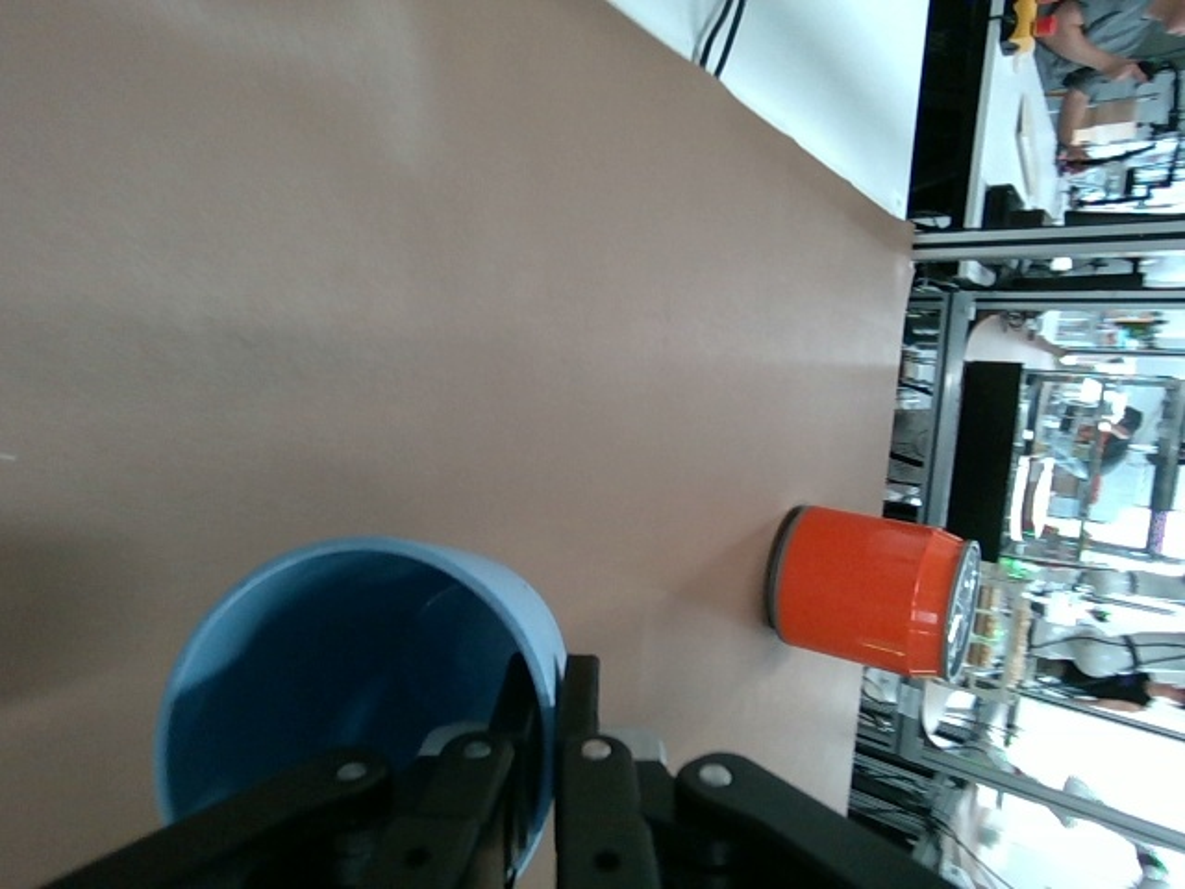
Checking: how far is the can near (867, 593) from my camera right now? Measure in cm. 79.5 cm
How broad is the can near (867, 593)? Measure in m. 0.233 m
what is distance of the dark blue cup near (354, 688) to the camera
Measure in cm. 19.8 cm
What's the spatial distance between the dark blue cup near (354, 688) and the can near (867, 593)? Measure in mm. 707 mm
